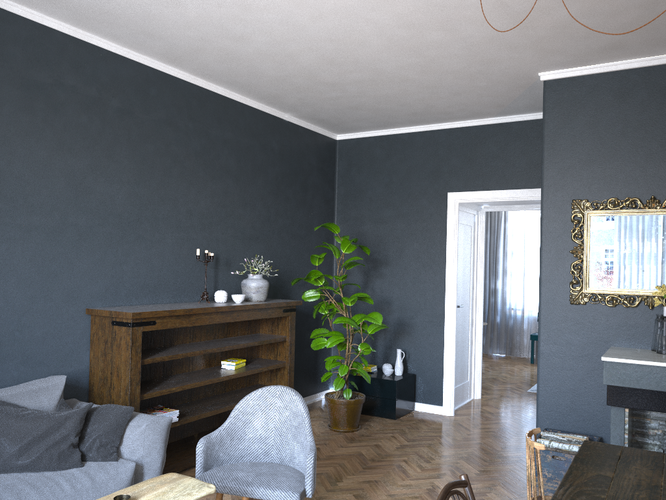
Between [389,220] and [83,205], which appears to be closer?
[83,205]

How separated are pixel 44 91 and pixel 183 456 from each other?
8.65ft

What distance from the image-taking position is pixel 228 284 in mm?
5100

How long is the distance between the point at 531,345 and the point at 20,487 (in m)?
8.07

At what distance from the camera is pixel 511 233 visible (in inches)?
398

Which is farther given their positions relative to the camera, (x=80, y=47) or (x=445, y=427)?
(x=445, y=427)

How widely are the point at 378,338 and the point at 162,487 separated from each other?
4094 mm

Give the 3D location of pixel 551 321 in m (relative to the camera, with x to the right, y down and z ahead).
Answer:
(1.64, 0.47, 4.33)

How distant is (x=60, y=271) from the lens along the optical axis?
371cm

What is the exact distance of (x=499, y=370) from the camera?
8.57 m

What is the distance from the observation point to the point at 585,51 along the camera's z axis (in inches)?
155

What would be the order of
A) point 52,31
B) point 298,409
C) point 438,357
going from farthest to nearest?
point 438,357 → point 52,31 → point 298,409

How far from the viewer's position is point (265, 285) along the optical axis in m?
4.94

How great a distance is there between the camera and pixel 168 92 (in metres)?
4.47

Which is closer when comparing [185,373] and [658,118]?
[658,118]

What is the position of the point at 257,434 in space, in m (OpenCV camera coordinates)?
(-0.42, 0.97, 3.20)

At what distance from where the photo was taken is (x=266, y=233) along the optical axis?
5.56 metres

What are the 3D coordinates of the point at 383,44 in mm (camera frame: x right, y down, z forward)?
(341, -1450, 3901)

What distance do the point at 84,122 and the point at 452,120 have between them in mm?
3547

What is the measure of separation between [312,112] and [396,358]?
107 inches

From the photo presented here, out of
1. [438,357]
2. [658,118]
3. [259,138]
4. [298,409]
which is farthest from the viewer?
[438,357]

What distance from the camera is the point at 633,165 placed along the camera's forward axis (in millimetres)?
4074

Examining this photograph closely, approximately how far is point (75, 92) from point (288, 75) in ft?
5.24
